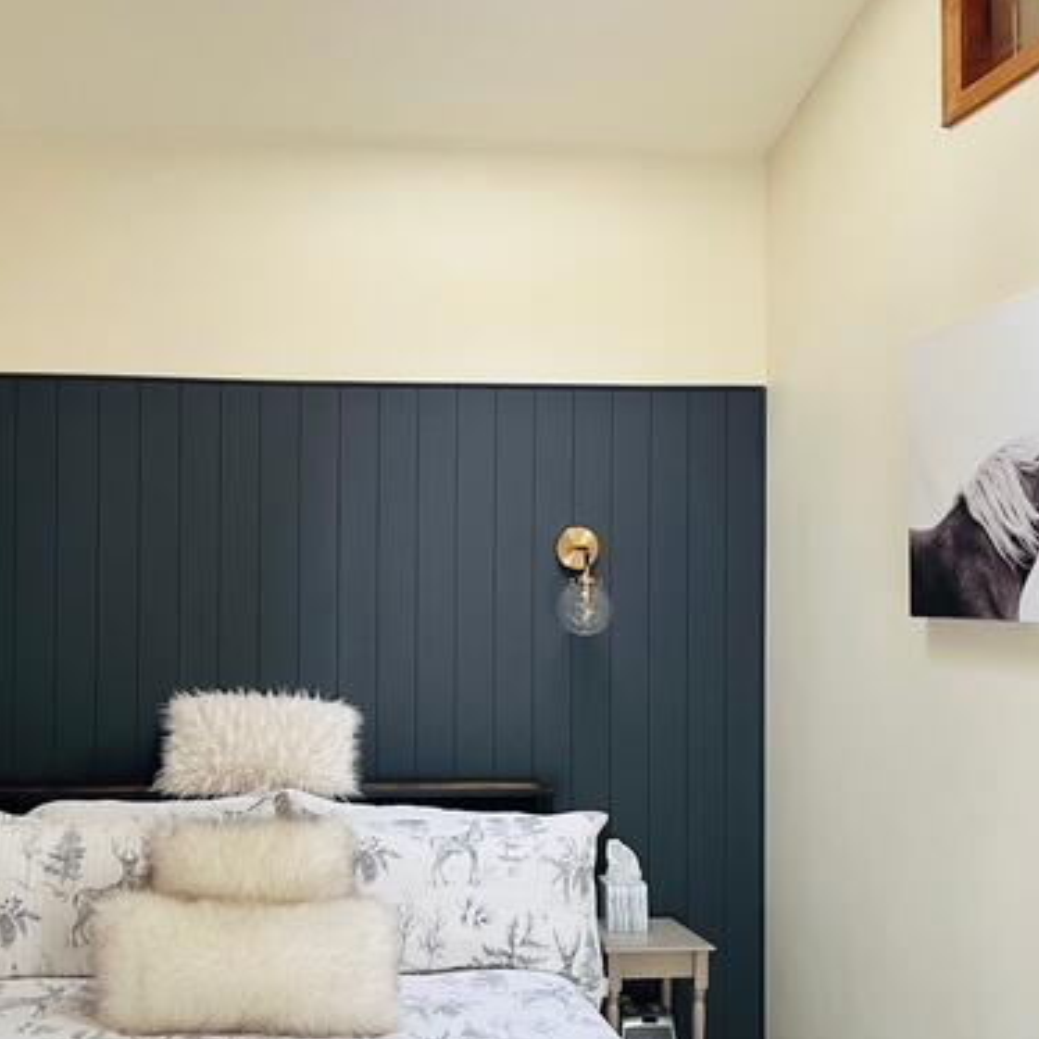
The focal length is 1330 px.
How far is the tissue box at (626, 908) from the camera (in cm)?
326.2
